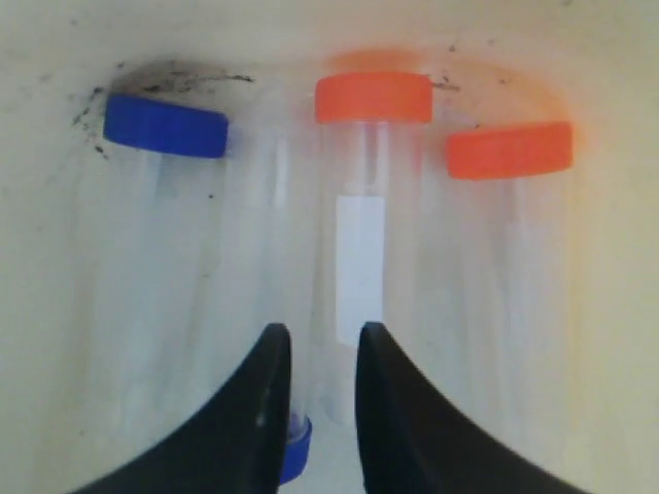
* **finger alignment to the white label:** 1.2 cm to the right, 0.6 cm up
* **the white label approach depth from fingertips:** 5.2 cm
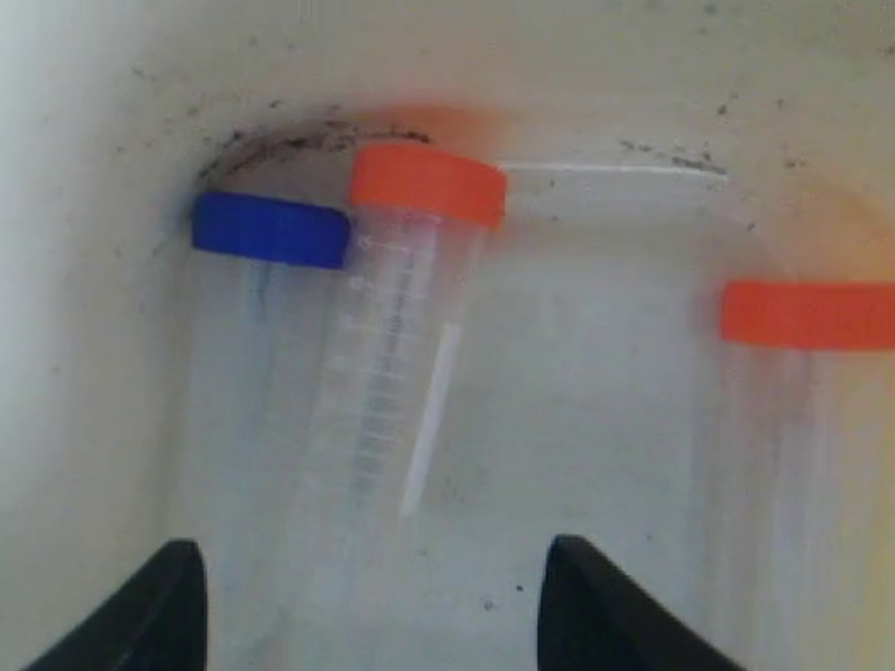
* **finger alignment to the blue-capped tube at 269,228:** 2.2 cm to the left, 3.8 cm up
* **the blue-capped tube at 269,228 approach depth from fingertips:** 8.1 cm
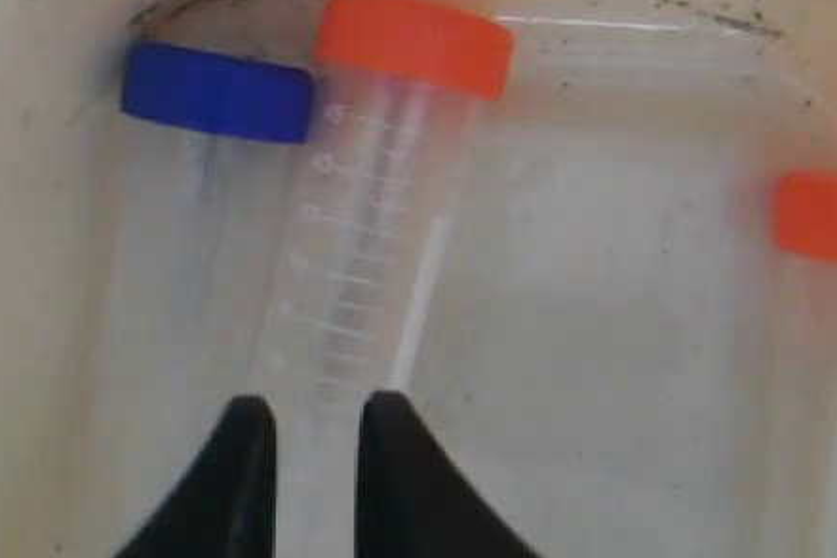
* **finger alignment to the blue-capped tube at 212,90:** 1.8 cm to the left, 3.4 cm up
* **the blue-capped tube at 212,90 approach depth from fingertips:** 6.1 cm
